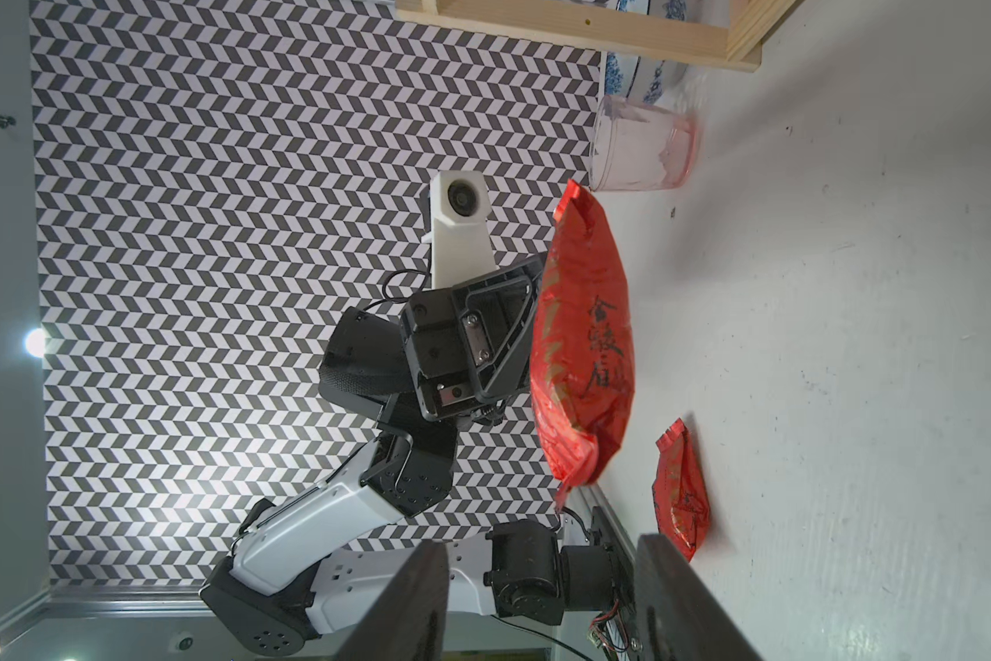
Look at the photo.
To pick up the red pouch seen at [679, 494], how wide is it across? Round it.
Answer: 3 cm
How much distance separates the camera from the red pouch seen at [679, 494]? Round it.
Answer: 26 cm
